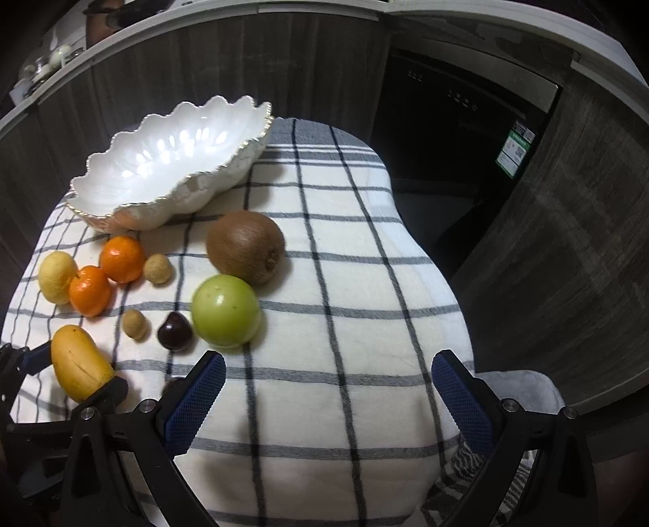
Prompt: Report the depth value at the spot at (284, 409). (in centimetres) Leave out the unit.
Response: 14

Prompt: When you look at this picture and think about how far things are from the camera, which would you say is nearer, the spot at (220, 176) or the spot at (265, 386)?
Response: spot at (265, 386)

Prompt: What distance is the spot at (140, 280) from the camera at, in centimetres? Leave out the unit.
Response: 18

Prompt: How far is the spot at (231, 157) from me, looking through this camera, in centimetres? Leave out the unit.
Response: 19

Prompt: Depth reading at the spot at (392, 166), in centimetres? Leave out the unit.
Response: 68

